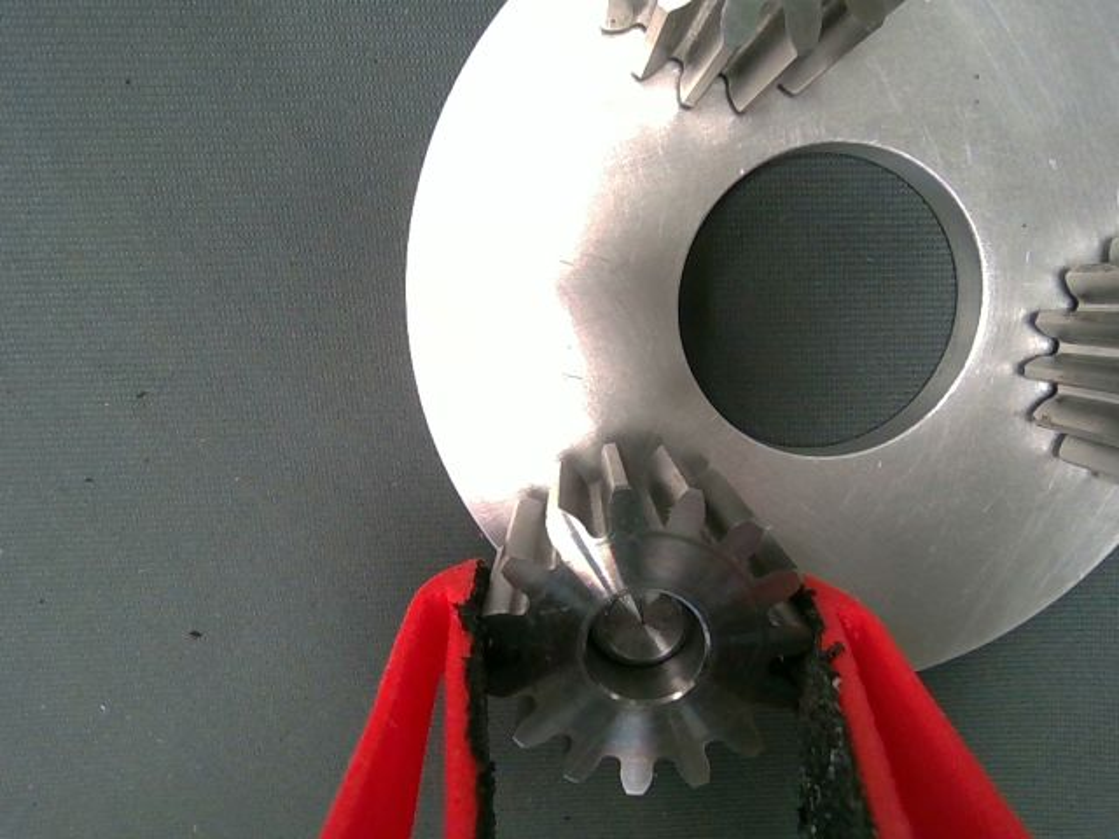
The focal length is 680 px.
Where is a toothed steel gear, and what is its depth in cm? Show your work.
Position in the image: (639, 612)
Edges: (494, 579), (782, 660)
Span in the image = √((782 - 494)² + (660 - 579)²) = 299 px
Actual span ≈ 4.0 cm
Distance = focal length · actual span / span in the image = 680 · 4.0 / 299 = 9.1 cm
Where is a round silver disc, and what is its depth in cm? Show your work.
Position in the image: (569, 184)
Edges: (410, 332), (1035, 332)
Span in the image = 1035 - 410 = 625 px
Actual span ≈ 10.2 cm
Distance = focal length · actual span / span in the image = 680 · 10.2 / 625 = 11.1 cm
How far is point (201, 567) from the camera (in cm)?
11.9
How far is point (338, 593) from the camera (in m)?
0.121
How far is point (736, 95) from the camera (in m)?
0.101
